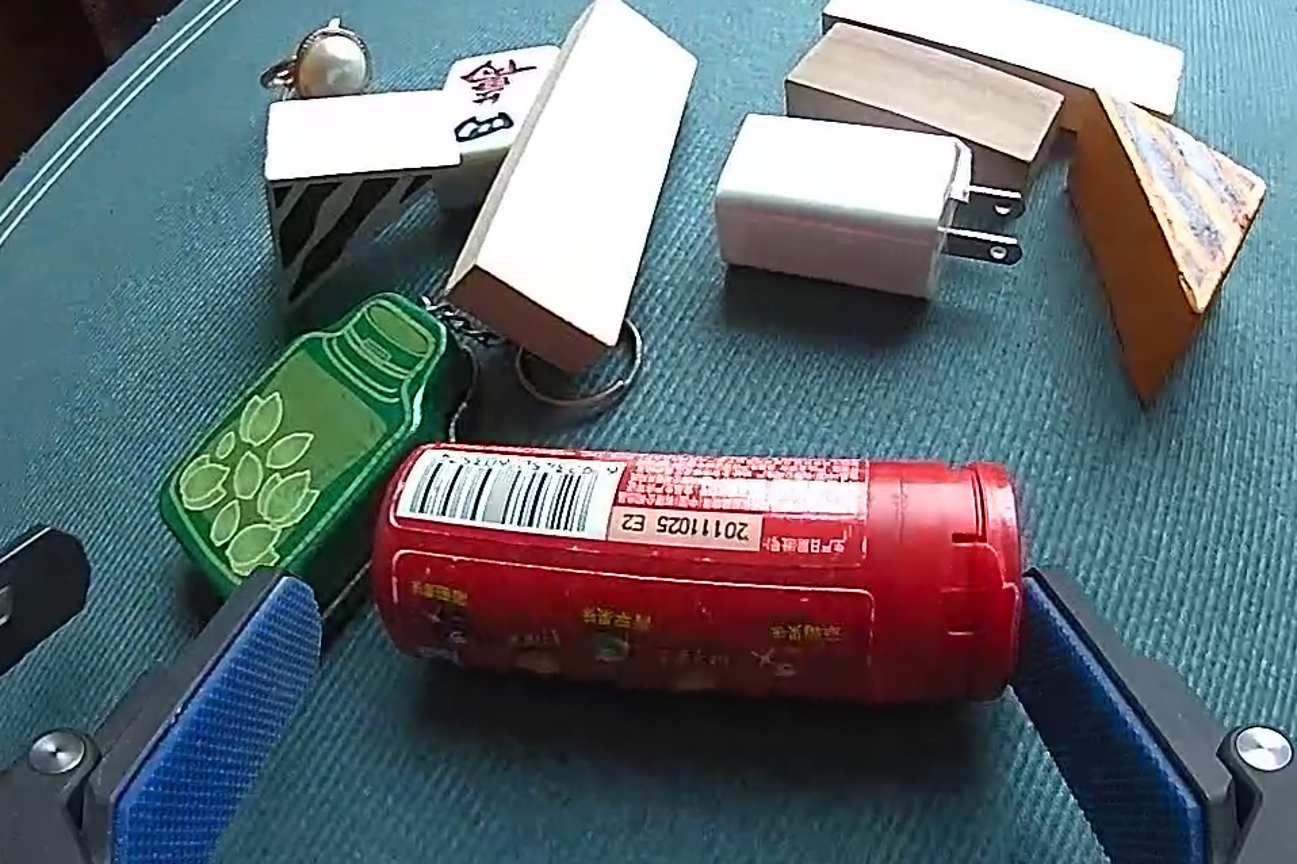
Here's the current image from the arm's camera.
Prompt: Suppose the red tube stays put and the white block seen at 1047,46 gets nudged toward it. Seen from the camera, does the white block seen at 1047,46 slide right or left?
Response: left

Prompt: Is the claim 'the white block seen at 1047,46 is not on the right side of the photo' correct?
Response: no

Prompt: Dragging both straight at the camera, does the white block seen at 1047,46 reach it before the red tube?
Response: no

Prompt: Scanning the photo from top to bottom, do you reach the white block seen at 1047,46 before the red tube?
Response: yes

